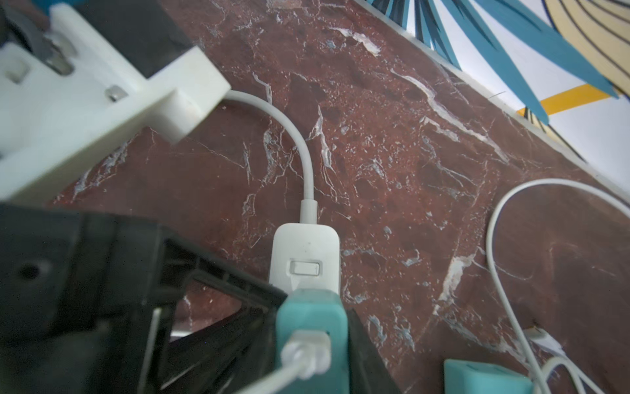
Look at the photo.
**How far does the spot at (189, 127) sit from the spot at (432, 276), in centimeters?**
Approximately 17.6 cm

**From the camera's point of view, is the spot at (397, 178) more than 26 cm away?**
No

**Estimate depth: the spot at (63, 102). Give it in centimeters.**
Approximately 6.8 cm

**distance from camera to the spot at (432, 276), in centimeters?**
Approximately 16.1 cm

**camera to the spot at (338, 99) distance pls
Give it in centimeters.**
Approximately 20.0 cm

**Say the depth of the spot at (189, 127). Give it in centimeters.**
Approximately 9.2 cm

